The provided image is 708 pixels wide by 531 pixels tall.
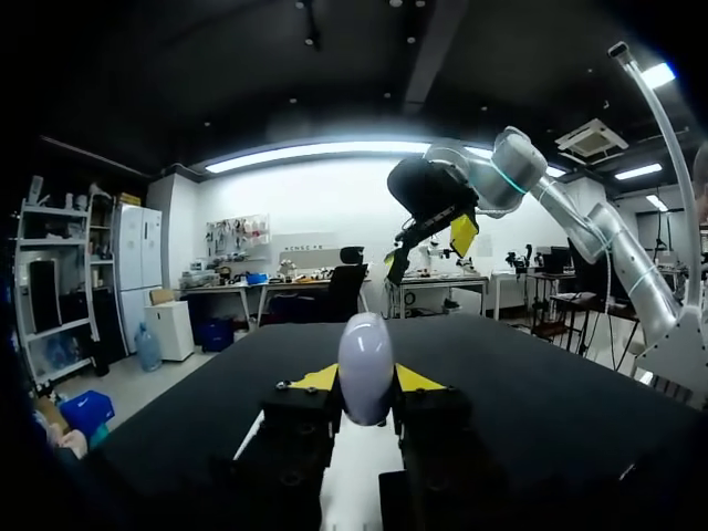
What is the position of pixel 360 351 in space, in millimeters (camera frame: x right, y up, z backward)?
(-4, -27, -85)

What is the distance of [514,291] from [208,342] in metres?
4.321

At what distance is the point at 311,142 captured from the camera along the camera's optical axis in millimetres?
2542

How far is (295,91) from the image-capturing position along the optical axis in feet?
7.193

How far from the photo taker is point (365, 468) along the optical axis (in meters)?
0.147

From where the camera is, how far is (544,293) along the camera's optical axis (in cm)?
208.8

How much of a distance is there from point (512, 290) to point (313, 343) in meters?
3.563

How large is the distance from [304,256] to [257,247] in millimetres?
746

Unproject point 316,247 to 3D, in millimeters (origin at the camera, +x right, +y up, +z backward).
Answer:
(-726, 422, -3088)

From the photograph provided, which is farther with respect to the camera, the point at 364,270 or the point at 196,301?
the point at 196,301

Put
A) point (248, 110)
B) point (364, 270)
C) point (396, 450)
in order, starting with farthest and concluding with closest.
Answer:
point (248, 110), point (364, 270), point (396, 450)

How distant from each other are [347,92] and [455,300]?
3.235m

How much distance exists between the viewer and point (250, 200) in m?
3.040

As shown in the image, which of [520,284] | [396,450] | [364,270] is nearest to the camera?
[396,450]

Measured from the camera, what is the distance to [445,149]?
0.369m

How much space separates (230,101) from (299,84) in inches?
39.71

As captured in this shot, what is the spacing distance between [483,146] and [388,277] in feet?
11.536

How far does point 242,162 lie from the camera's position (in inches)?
101.94

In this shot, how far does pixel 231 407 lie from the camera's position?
0.749 ft

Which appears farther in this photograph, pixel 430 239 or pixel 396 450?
pixel 430 239

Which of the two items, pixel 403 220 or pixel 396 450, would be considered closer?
pixel 396 450

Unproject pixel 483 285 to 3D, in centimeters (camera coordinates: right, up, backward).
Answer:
(122.4, -8.2, -231.3)

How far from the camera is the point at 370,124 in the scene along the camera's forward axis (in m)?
2.856
